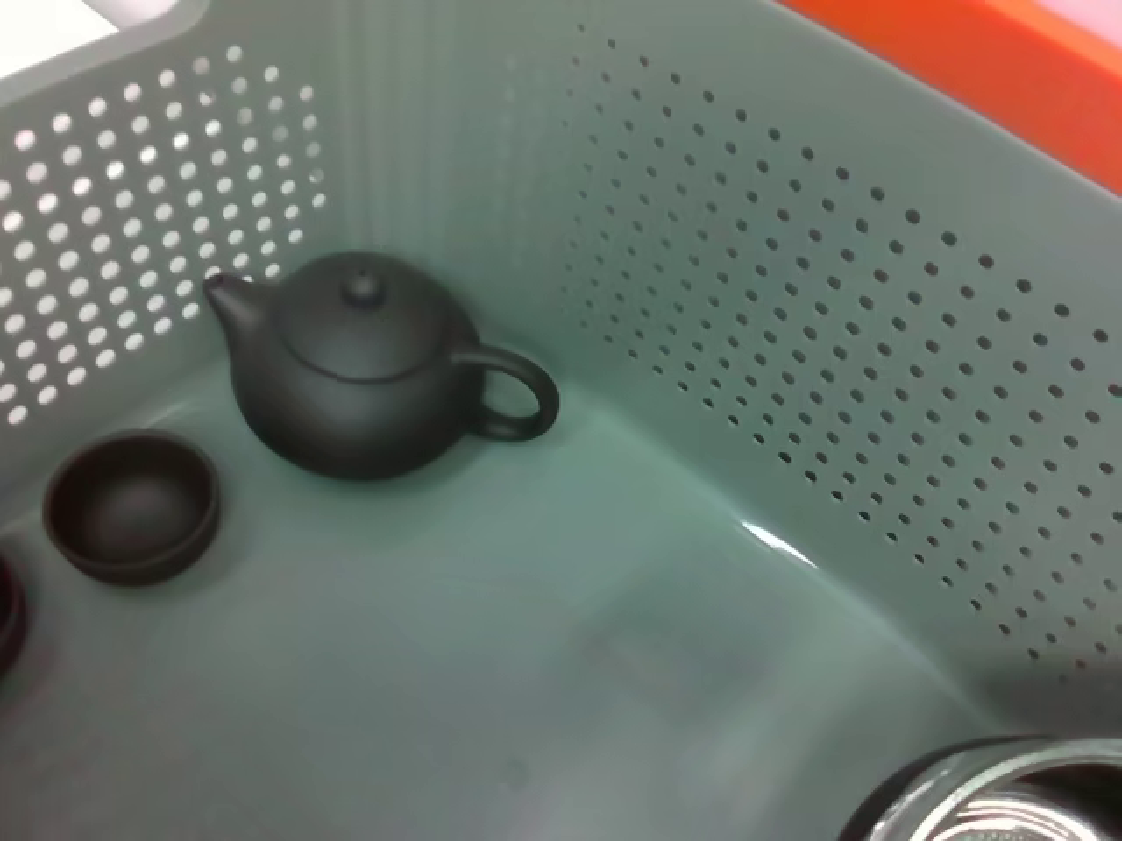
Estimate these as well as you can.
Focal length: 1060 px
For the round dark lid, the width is 0.05 m.
